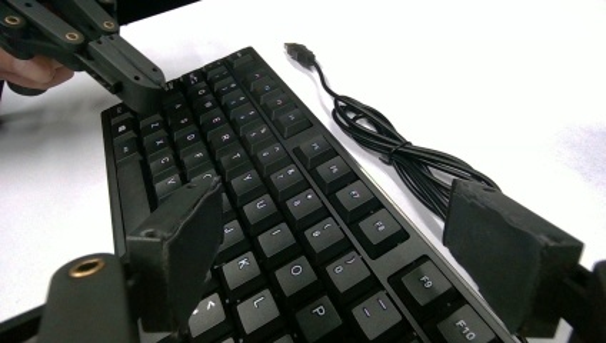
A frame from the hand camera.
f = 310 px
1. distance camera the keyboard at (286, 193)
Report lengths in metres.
0.155 metres
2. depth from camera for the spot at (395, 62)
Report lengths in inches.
9.7 inches
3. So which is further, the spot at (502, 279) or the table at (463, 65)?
the table at (463, 65)
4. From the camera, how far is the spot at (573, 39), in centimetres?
23.3 centimetres
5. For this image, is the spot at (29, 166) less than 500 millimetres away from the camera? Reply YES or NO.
YES
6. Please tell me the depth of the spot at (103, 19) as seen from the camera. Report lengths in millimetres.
170 millimetres
